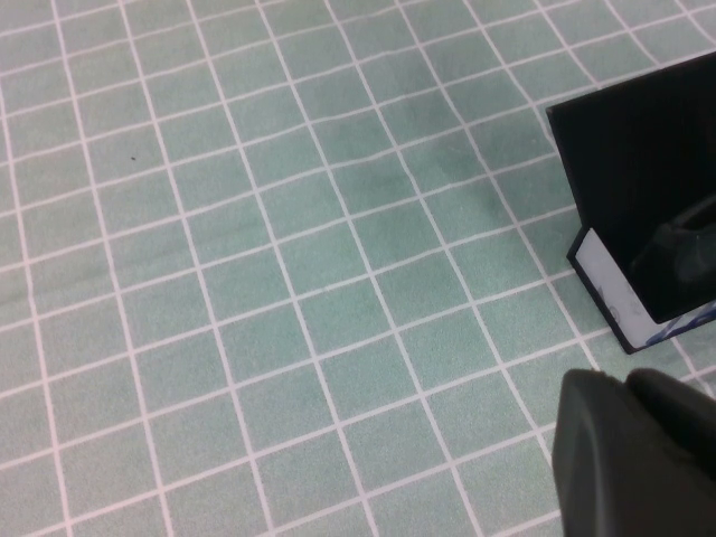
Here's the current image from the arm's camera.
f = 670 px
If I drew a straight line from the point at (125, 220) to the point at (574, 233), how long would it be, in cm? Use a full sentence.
A straight line from the point at (125, 220) to the point at (574, 233) would be 27.3 centimeters long.
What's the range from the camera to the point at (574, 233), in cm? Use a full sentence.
In this image, the depth of the point at (574, 233) is roughly 40.1 centimeters.
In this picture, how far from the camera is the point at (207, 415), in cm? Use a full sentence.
The camera sees the point at (207, 415) at a depth of 36.2 centimeters.
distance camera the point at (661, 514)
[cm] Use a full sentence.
From the viewpoint of this photo, the point at (661, 514) is 7.0 centimeters away.
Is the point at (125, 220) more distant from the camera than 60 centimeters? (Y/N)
N.
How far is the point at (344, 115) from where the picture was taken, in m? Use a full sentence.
The z-distance from the camera to the point at (344, 115) is 0.452 meters.
